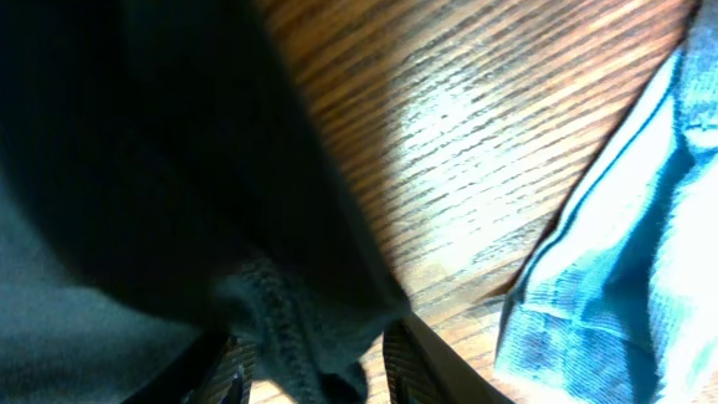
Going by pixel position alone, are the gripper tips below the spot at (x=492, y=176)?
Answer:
Yes
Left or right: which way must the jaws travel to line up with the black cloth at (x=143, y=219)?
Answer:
Left
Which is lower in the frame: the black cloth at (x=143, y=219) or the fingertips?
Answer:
The fingertips
